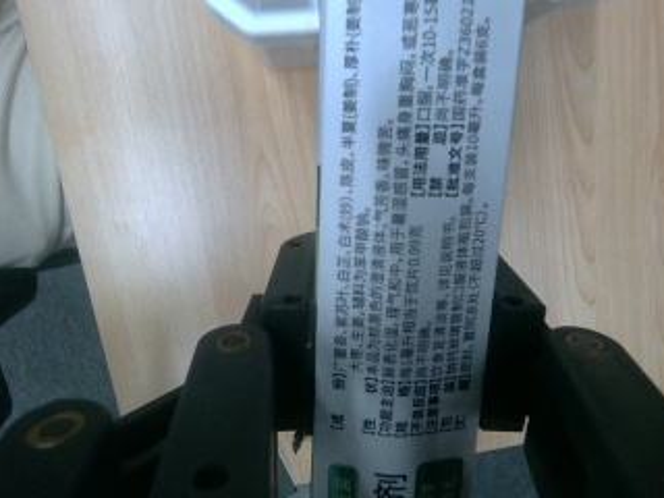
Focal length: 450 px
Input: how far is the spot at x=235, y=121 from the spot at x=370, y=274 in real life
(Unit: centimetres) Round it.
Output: Best guess: 24 cm.
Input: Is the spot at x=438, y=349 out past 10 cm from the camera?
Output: No.
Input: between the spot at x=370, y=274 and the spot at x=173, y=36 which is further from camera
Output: My answer is the spot at x=173, y=36.
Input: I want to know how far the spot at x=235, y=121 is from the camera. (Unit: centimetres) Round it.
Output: Roughly 29 cm from the viewpoint.
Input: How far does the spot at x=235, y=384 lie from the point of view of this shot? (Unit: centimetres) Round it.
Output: 6 cm or so.
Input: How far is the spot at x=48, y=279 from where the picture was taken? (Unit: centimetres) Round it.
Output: Depth: 89 cm.
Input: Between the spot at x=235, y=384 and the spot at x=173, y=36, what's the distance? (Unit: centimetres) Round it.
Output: About 27 cm, straight-line.
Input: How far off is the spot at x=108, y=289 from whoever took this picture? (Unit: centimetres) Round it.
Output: That's 30 cm.
